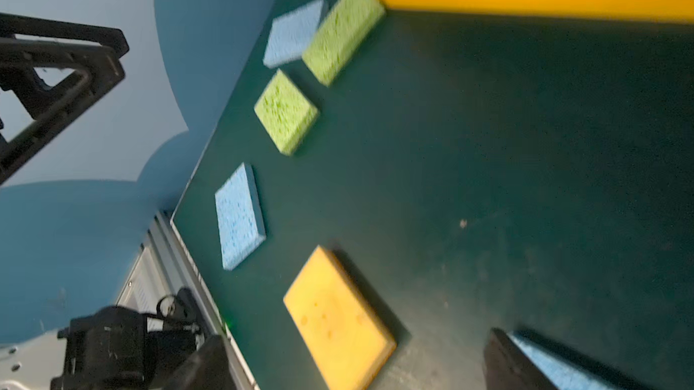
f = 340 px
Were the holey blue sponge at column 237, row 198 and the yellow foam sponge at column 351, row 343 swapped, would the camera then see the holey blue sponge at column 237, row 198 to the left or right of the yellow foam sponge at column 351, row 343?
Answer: right
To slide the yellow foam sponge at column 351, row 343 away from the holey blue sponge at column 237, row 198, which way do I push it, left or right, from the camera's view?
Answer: right
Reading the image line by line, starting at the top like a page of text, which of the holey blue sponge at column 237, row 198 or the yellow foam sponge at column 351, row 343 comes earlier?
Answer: the holey blue sponge
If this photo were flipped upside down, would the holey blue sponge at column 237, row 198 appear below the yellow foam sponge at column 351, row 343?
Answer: yes
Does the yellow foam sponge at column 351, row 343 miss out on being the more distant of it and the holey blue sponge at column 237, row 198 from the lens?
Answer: yes
